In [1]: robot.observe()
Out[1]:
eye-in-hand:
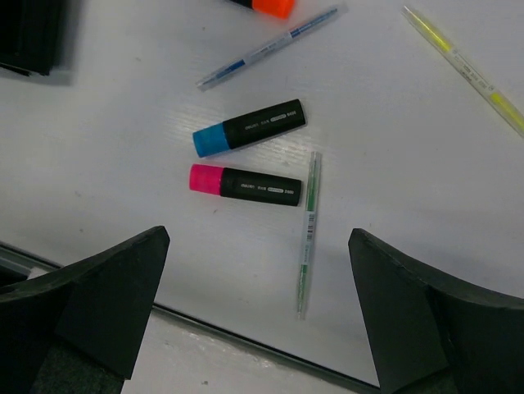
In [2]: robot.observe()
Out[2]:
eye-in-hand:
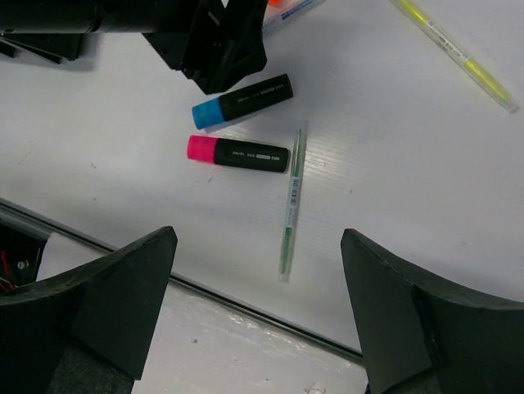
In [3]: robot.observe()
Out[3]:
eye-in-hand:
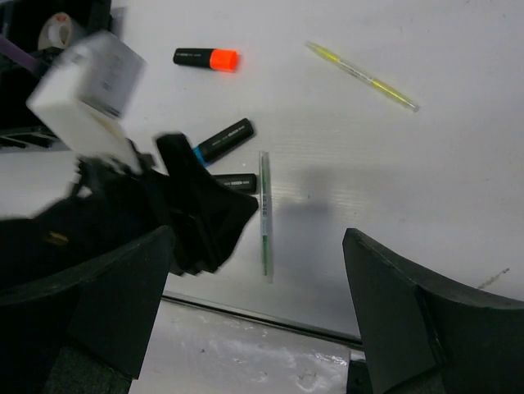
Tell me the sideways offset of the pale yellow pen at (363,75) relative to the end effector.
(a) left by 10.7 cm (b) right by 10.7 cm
b
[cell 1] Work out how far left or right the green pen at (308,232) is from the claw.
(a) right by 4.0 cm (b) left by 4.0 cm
a
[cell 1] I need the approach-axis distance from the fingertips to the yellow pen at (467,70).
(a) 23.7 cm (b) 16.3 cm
b
